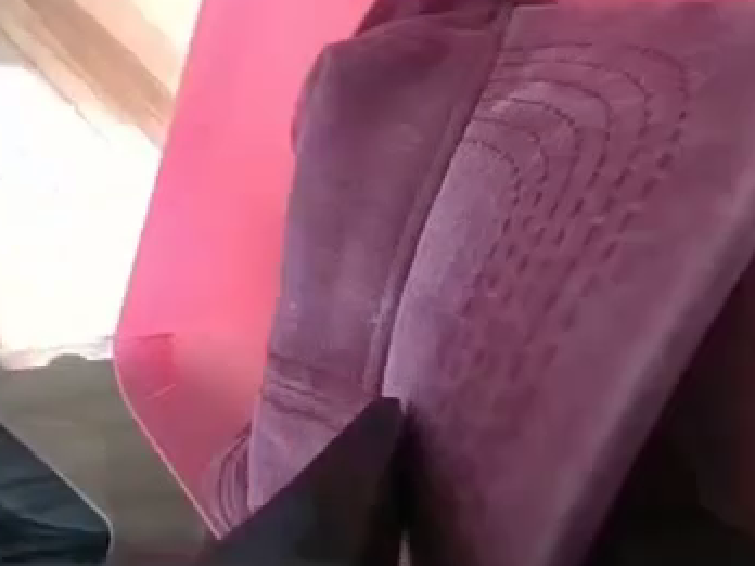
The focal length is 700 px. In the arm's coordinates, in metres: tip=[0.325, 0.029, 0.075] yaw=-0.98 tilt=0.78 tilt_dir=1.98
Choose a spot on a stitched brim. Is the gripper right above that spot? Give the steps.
Stitched brim: pixel (448, 415)
Spot straight below the gripper: (682, 332)
Error right in the image ≈ 0.009 m, after correcting for the viewing angle (in raw pixels, the point is left of the landing spot)
Error up in the image ≈ 0.010 m, after correcting for the viewing angle (in raw pixels, the point is below the landing spot)
Image right, in the arm's axes = (cos(yaw), sin(yaw)) = (cos(-0.98), sin(-0.98)) = (0.557, -0.830)
Image up, in the arm's axes = (-sin(yaw), cos(yaw)) = (0.830, 0.557)
Move = error right · image right + error up · image up = 0.009 · (0.557, -0.830) + 0.010 · (0.830, 0.557) = (0.013, -0.002) m
New position = tip + move = (0.325, 0.029) + (0.013, -0.002) = (0.338, 0.027) m
Distance to move = √(0.013² + (-0.002)²) = 0.013 m
Lined up (within 0.02 m)? 0.013 < 0.02, so yes
